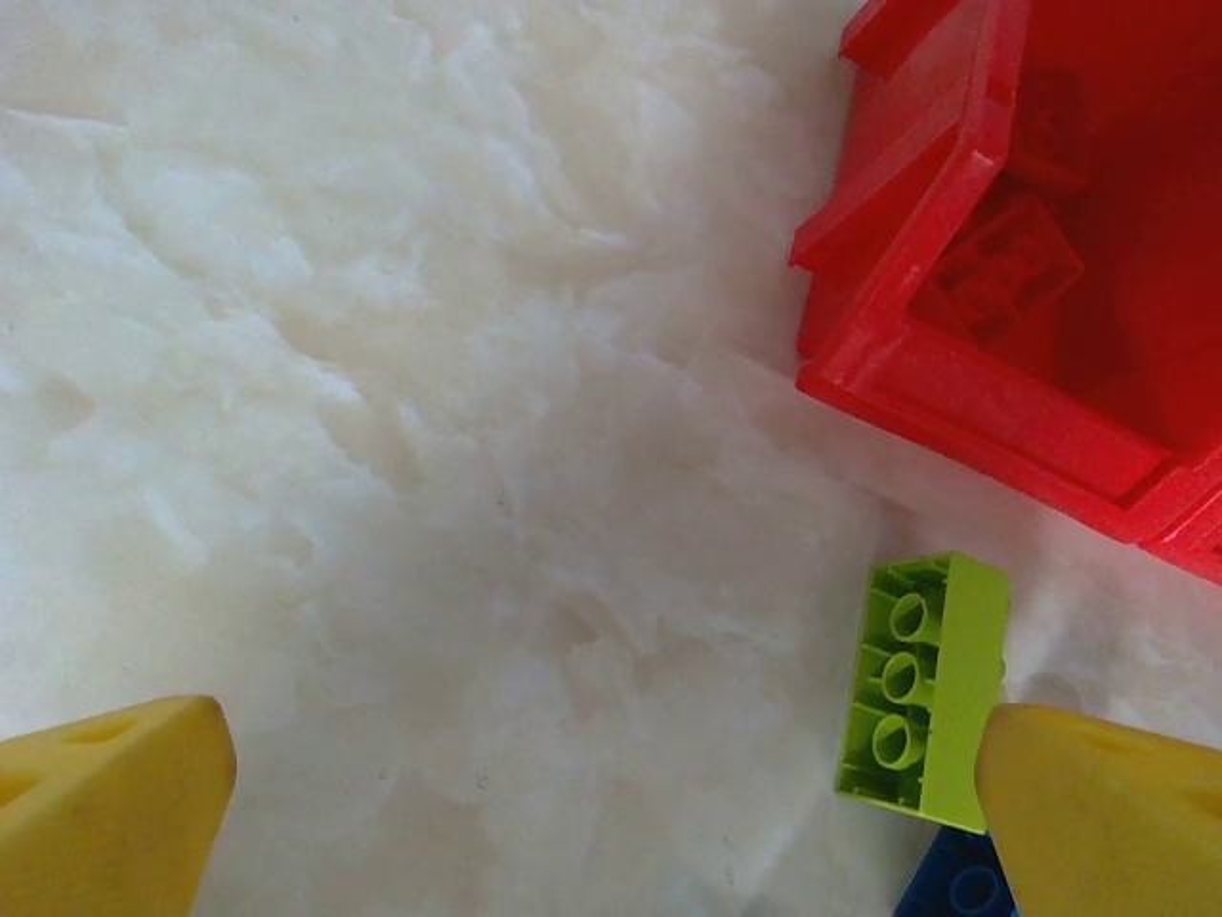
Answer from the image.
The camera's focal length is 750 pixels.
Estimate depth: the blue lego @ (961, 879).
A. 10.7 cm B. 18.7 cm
B. 18.7 cm
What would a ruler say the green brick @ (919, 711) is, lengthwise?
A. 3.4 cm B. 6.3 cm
B. 6.3 cm
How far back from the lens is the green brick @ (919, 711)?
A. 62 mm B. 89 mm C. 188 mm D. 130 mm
C. 188 mm
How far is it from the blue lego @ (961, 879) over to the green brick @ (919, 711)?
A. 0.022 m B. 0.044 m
B. 0.044 m
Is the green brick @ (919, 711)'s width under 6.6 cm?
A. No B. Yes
B. Yes
